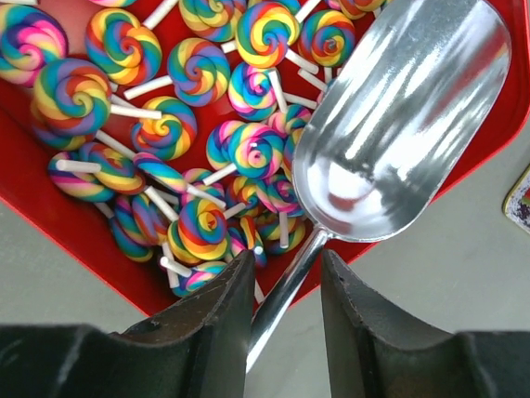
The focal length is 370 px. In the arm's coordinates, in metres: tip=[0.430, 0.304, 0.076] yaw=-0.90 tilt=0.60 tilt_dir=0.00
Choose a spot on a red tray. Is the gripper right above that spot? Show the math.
Red tray: pixel (71, 221)
Where the gripper would land: (287, 250)
Offset right in the picture ≈ -0.075 m
Offset up in the picture ≈ 0.021 m
Picture right, in the arm's axes = (cos(yaw), sin(yaw)) = (cos(-0.90), sin(-0.90)) = (0.622, -0.783)
Picture up, in the arm's axes = (-sin(yaw), cos(yaw)) = (0.783, 0.622)
Move = offset right * picture right + offset up * picture up = -0.075 * (0.622, -0.783) + 0.021 * (0.783, 0.622) = (-0.030, 0.072) m
New position = tip + move = (0.430, 0.304) + (-0.030, 0.072) = (0.400, 0.376) m
Length of the move = sqrt((-0.030)^2 + 0.072^2) = 0.078 m
Lined up (within 0.02 m)? 0.078 >= 0.02, so no
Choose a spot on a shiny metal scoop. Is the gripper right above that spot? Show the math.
Shiny metal scoop: pixel (420, 84)
Where the gripper would land: (287, 250)
Offset right in the picture ≈ 0.055 m
Offset up in the picture ≈ 0.065 m
Picture right, in the arm's axes = (cos(yaw), sin(yaw)) = (cos(-0.90), sin(-0.90)) = (0.622, -0.783)
Picture up, in the arm's axes = (-sin(yaw), cos(yaw)) = (0.783, 0.622)
Move = offset right * picture right + offset up * picture up = 0.055 * (0.622, -0.783) + 0.065 * (0.783, 0.622) = (0.085, -0.003) m
New position = tip + move = (0.430, 0.304) + (0.085, -0.003) = (0.515, 0.301) m
Length of the move = sqrt(0.085^2 + (-0.003)^2) = 0.085 m
Lined up (within 0.02 m)? 0.085 >= 0.02, so no
